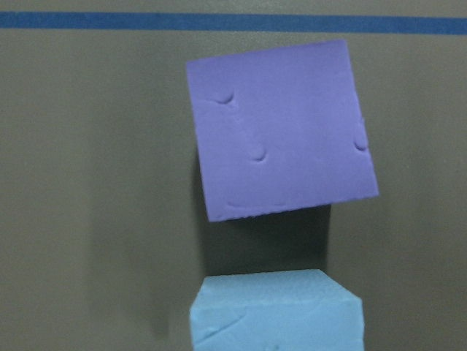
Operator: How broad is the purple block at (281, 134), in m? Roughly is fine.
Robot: 0.06 m
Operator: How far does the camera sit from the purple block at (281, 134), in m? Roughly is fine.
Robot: 0.12 m
